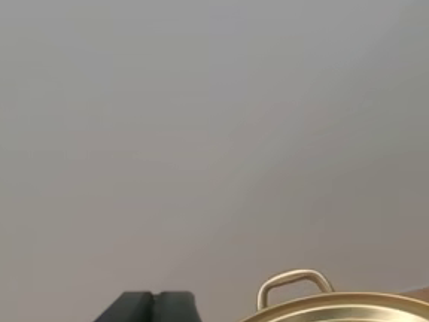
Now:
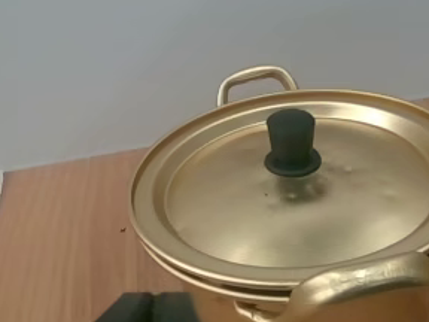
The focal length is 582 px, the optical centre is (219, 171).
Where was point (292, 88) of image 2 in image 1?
[328, 290]
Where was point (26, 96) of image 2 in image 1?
[76, 291]
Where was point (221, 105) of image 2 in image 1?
[261, 309]
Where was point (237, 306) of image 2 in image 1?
out of view
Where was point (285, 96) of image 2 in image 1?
[321, 298]
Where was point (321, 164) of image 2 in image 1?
out of view
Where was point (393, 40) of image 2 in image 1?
[421, 230]
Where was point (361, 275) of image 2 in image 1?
out of view
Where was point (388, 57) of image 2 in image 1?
[416, 245]
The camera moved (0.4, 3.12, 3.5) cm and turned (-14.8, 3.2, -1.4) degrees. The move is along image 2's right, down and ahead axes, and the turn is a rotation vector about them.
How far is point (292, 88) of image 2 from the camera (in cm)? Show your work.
Same point in image 1: (328, 290)
Lens distortion: small
With the camera's turn undone = (328, 290) rotated by (14.8, -3.2, 1.4) degrees = (292, 140)
Parallax in y = 140 - 88 = 52 px
Pixels from centre = 140 - 171 = -31 px
Depth = (focal length · move down - pixels from centre · move ahead) / parallax = (582 · 3.12 - (-31) · 3.5) / 52 = (1815.84 - (-108.5)) / 52 = 1924.34 / 52 = 37.0 cm
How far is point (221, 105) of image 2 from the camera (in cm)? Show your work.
Same point in image 1: (261, 309)
Lens distortion: small
With the camera's turn undone = (261, 309) rotated by (14.8, -3.2, 1.4) degrees = (226, 157)
Parallax in y = 157 - 105 = 52 px
Pixels from centre = 157 - 171 = -14 px
Depth = (focal length · move down - pixels from centre · move ahead) / parallax = (582 · 3.12 - (-14) · 3.5) / 52 = (1815.84 - (-49)) / 52 = 1864.84 / 52 = 35.9 cm
